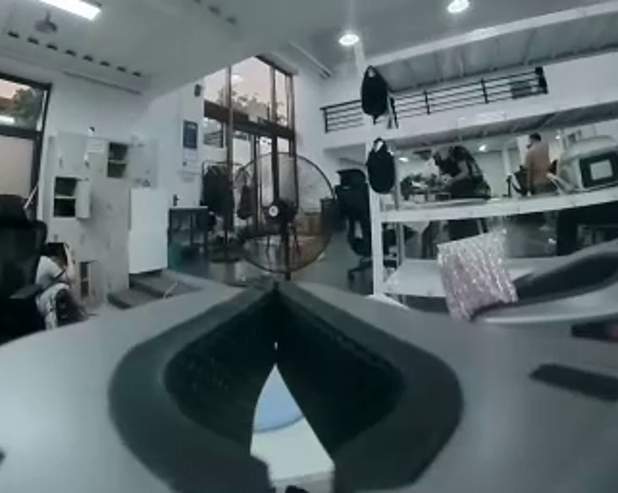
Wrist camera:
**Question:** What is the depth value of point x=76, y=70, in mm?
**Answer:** Looks like 2292 mm.

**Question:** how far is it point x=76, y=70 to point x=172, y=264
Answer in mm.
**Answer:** 2713 mm or so.

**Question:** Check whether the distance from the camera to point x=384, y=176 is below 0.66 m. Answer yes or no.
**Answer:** No.

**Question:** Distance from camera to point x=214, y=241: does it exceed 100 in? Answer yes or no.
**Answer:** Yes.

